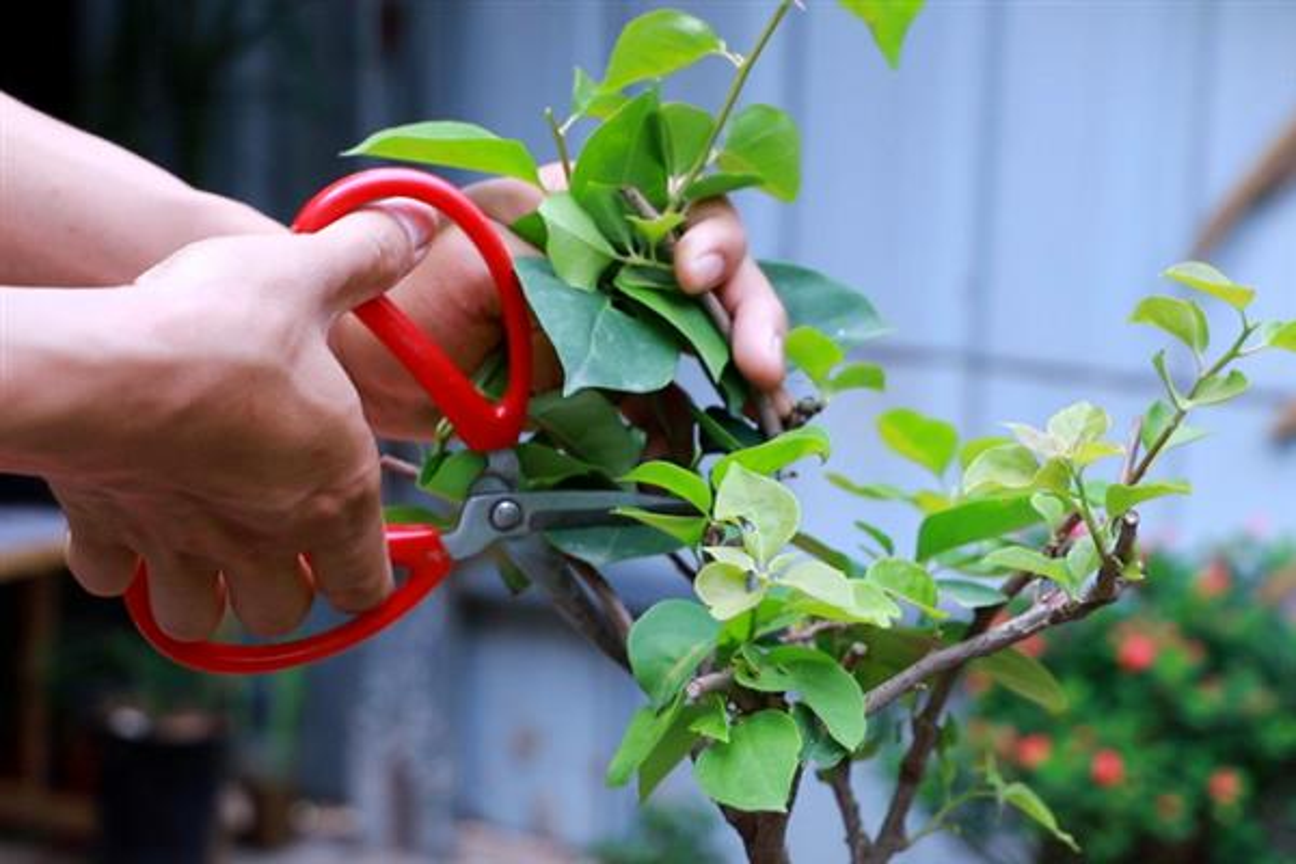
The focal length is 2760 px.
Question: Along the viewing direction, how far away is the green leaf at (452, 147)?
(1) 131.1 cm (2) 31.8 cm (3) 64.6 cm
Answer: 3

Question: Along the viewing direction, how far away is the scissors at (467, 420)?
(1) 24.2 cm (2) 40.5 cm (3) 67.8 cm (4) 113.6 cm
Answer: 3

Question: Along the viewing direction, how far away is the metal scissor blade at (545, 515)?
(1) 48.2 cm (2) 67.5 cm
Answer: 2

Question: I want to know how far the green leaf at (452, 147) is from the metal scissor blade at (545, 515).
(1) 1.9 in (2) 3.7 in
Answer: 2

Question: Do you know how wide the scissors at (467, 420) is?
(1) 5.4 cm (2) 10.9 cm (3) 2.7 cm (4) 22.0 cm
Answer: 2

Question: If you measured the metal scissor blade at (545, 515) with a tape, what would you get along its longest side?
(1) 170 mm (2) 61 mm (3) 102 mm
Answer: 2

